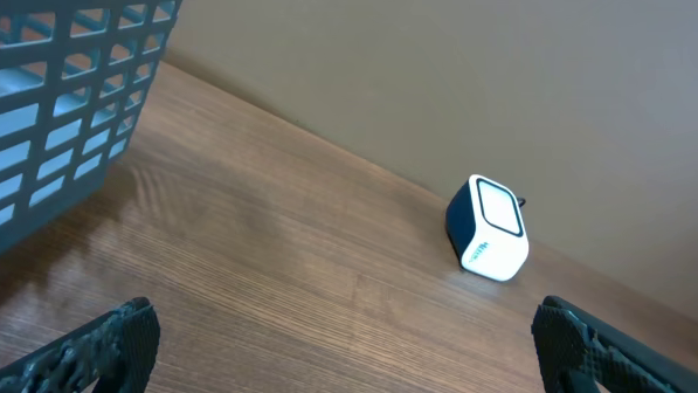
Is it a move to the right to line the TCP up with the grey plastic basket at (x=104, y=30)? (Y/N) N
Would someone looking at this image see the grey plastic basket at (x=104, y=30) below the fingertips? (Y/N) N.
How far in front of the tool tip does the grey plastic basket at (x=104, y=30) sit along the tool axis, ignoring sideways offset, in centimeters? 13.8 centimeters or so.
